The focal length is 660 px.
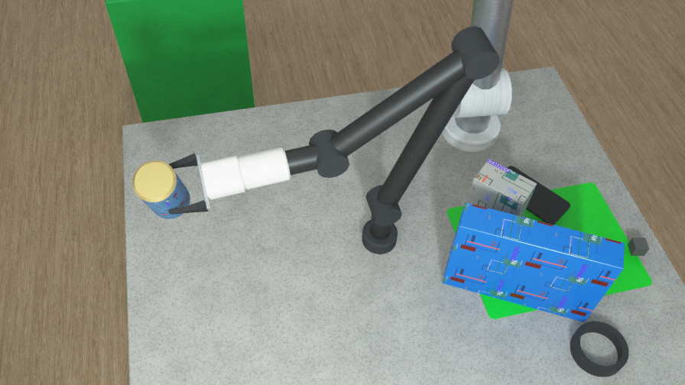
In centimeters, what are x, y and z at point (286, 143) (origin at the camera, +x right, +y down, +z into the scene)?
(-12.9, -11.3, 150.6)

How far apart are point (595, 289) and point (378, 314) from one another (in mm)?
396

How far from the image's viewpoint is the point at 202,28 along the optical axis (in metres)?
2.22

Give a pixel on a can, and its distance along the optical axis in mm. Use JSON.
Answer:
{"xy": [160, 189], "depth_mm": 989}

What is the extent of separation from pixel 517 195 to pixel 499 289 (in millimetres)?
182

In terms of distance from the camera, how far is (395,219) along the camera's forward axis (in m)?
1.25

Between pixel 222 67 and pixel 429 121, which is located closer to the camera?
pixel 429 121

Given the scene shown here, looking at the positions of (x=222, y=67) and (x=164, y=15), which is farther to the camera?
(x=222, y=67)

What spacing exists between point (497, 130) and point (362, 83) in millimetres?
1396

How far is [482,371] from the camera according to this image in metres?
1.19

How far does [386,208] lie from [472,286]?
9.23 inches

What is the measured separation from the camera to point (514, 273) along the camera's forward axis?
1192mm

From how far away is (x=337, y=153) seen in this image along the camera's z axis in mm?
1046

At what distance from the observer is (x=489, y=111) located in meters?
1.42

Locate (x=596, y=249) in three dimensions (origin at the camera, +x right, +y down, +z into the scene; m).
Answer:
(0.430, 0.096, 1.111)

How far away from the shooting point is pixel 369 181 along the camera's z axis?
4.745 ft

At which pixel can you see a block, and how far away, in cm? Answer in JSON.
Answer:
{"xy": [637, 246], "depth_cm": 132.7}

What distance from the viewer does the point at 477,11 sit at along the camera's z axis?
1.30 meters

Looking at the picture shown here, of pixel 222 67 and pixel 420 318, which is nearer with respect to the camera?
pixel 420 318

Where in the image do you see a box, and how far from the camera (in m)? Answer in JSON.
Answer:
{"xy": [532, 262], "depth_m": 1.151}
